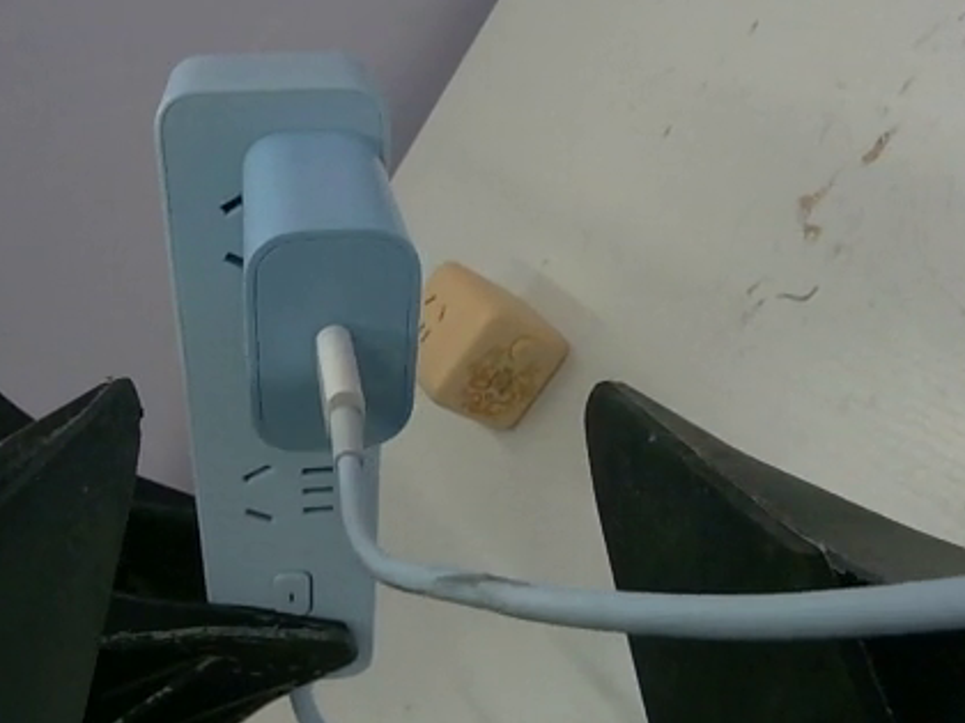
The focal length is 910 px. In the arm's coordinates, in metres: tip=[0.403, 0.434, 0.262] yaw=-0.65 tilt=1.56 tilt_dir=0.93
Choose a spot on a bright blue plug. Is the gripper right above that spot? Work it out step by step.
Bright blue plug: pixel (329, 249)
Spot straight below the gripper: (361, 405)
Error right in the image ~ 0.017 m (measured in the arm's xy plane; from this camera angle, the point appears left of the landing spot)
Error up in the image ~ 0.011 m
Image right, in the arm's axes = (cos(yaw), sin(yaw)) = (cos(-0.65), sin(-0.65)) = (0.796, -0.605)
Image up, in the arm's axes = (-sin(yaw), cos(yaw)) = (0.605, 0.796)
Move = error right * image right + error up * image up = 0.017 * (0.796, -0.605) + 0.011 * (0.605, 0.796) = (0.020, -0.002) m
New position = tip + move = (0.403, 0.434) + (0.020, -0.002) = (0.423, 0.432) m
Distance to move = sqrt(0.020**2 + (-0.002)**2) = 0.02010 m
Lined up (within 0.02 m)? 0.02010 >= 0.02, so no
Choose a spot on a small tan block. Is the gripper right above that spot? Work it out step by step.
Small tan block: pixel (485, 350)
Spot straight below the gripper: (361, 405)
Error right in the image ~ -0.123 m (measured in the arm's xy plane; from this camera angle, the point appears right of the landing spot)
Error up in the image ~ 0.164 m
Image right, in the arm's axes = (cos(yaw), sin(yaw)) = (cos(-0.65), sin(-0.65)) = (0.796, -0.605)
Image up, in the arm's axes = (-sin(yaw), cos(yaw)) = (0.605, 0.796)
Move = error right * image right + error up * image up = -0.123 * (0.796, -0.605) + 0.164 * (0.605, 0.796) = (0.001, 0.205) m
New position = tip + move = (0.403, 0.434) + (0.001, 0.205) = (0.404, 0.639) m
Distance to move = sqrt(0.001**2 + 0.205**2) = 0.205 m
Lined up (within 0.02 m)? 0.205 >= 0.02, so no
